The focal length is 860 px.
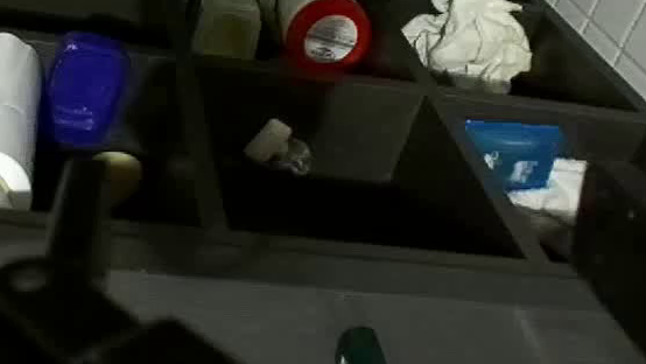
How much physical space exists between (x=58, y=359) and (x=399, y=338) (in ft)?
1.782

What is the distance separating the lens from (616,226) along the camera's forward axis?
0.158 meters

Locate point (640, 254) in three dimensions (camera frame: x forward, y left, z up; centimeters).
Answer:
(15.0, -5.0, -1.1)

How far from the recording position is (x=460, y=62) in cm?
105.3

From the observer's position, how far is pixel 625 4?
104.5cm

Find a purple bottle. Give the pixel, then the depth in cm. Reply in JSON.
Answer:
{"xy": [88, 90], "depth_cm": 74.5}

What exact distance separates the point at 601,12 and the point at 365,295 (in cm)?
64.3

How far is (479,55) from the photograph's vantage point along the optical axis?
106.9cm

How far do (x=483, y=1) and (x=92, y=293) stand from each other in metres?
1.043

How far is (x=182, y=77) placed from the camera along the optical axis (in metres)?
0.755

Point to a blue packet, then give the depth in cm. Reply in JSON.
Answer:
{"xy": [514, 151], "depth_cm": 89.4}

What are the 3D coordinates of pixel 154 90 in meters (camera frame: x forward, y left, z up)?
(0.784, 0.157, 0.085)

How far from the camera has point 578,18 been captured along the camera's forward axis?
112.2 centimetres

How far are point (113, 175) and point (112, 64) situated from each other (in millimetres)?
107

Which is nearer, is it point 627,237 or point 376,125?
point 627,237

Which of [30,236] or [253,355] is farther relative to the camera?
[253,355]

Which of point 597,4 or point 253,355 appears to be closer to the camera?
point 253,355

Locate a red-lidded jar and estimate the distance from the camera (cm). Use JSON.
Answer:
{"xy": [325, 26], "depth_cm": 97.3}

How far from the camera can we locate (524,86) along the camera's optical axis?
1133 mm

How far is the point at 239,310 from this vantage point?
57.4cm
